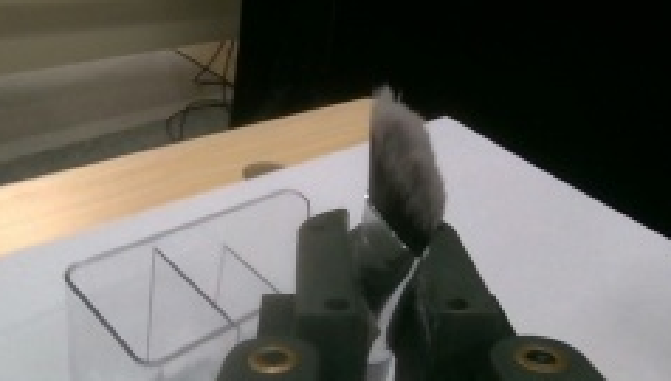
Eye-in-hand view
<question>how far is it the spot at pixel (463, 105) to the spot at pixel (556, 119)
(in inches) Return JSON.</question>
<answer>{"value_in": 8.6}</answer>
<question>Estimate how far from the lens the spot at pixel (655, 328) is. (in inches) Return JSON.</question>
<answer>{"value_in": 18.2}</answer>
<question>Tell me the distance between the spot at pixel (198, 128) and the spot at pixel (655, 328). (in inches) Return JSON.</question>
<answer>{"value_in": 67.5}</answer>
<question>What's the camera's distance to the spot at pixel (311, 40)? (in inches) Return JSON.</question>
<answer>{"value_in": 62.2}</answer>
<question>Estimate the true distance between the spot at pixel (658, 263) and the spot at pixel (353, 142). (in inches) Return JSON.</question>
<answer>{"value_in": 12.2}</answer>
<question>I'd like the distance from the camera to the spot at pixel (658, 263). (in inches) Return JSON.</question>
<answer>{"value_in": 21.4}</answer>
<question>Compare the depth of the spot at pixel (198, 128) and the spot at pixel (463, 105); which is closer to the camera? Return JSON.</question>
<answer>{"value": "spot at pixel (463, 105)"}</answer>
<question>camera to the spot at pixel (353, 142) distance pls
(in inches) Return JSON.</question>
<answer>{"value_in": 25.7}</answer>
